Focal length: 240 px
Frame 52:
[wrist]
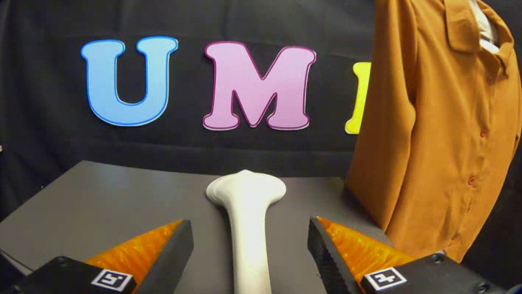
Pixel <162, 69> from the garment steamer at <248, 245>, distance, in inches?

24.7

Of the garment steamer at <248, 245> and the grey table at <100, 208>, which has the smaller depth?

garment steamer

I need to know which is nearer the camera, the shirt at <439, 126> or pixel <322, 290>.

pixel <322, 290>

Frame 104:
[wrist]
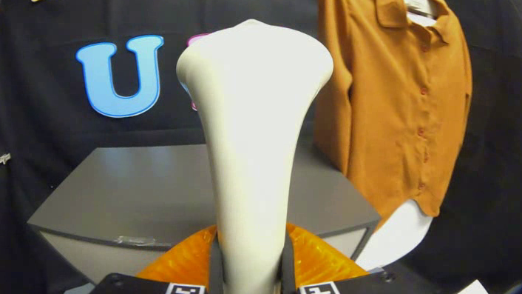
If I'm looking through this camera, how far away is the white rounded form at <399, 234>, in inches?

20.6

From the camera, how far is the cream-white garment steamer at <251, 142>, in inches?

3.9

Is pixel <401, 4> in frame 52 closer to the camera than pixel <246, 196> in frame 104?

Nope

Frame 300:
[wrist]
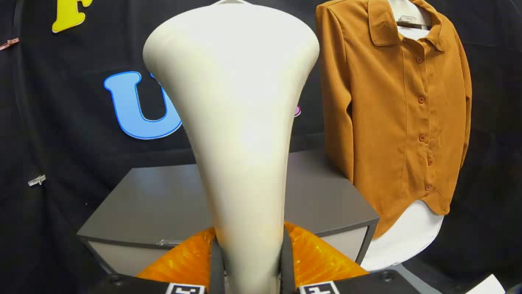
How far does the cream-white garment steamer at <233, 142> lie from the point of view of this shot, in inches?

3.8

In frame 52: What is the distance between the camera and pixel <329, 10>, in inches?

27.0

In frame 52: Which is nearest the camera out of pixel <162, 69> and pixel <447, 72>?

pixel <447, 72>

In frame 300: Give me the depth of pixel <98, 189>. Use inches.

36.9

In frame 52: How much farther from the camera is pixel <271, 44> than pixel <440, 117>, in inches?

16.9

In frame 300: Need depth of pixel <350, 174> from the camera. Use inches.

18.5

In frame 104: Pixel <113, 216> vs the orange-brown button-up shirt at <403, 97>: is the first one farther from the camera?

Nope

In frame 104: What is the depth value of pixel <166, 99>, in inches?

31.3

